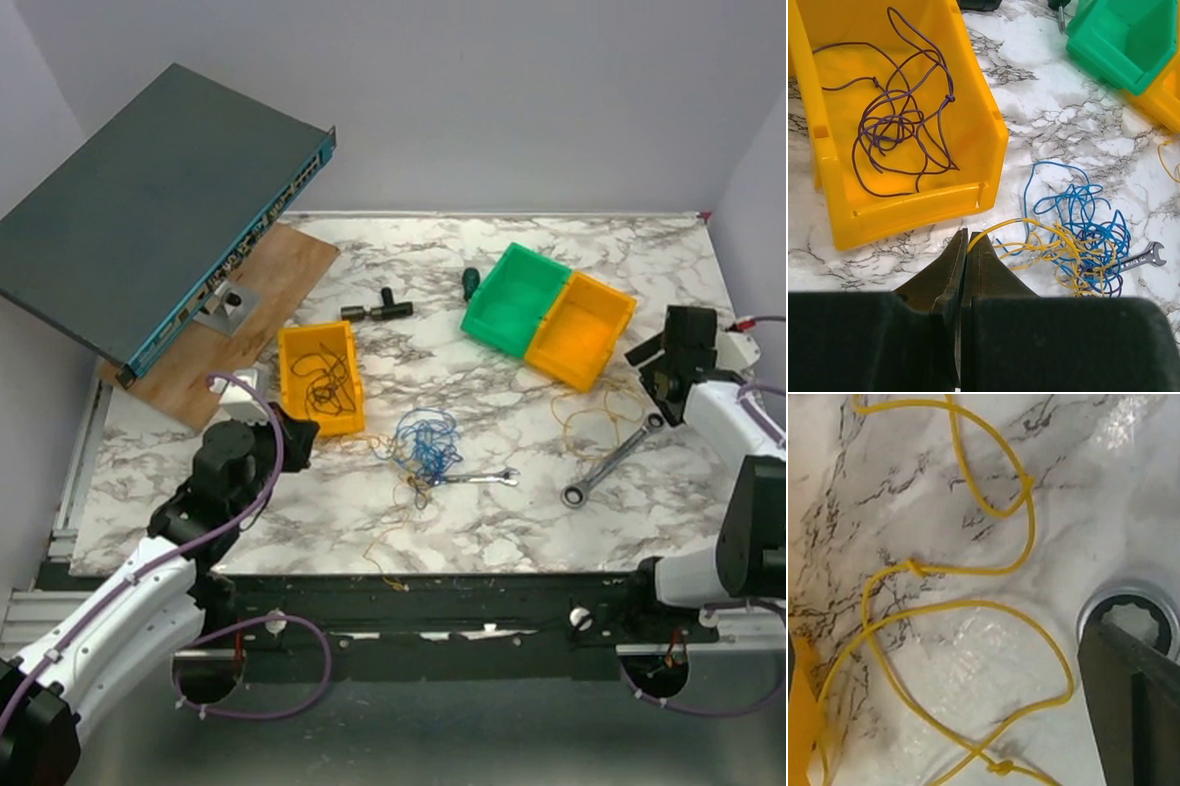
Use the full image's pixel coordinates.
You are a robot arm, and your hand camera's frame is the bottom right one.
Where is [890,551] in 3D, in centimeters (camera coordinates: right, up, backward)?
(-3.5, 1.4, -21.6)

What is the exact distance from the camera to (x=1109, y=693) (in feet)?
0.42

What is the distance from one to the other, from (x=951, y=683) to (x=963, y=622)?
2.4 cm

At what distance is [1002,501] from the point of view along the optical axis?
19.9 cm

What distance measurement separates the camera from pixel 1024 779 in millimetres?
219

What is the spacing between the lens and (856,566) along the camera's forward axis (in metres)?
0.22

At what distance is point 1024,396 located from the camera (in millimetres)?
190

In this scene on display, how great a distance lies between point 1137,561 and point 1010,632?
0.05 meters

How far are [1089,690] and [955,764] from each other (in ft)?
0.32

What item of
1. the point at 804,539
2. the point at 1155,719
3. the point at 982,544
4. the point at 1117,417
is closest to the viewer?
the point at 1155,719

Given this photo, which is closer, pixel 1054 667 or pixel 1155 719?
pixel 1155 719

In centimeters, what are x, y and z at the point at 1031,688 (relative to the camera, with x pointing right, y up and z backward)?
(1.6, -3.4, -21.1)

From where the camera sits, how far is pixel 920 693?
22.5cm

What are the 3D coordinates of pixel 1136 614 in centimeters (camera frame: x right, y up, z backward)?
(4.8, -0.8, -19.1)

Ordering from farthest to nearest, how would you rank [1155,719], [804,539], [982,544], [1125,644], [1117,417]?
[804,539]
[982,544]
[1117,417]
[1125,644]
[1155,719]

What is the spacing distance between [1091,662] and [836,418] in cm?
13.2

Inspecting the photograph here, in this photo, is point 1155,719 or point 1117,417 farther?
point 1117,417

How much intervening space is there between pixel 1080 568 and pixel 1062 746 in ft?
0.21

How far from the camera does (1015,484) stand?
197 millimetres

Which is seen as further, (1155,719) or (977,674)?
(977,674)

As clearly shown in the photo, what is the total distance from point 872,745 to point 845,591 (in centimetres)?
6.3

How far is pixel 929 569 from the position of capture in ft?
0.70

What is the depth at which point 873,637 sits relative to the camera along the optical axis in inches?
8.88
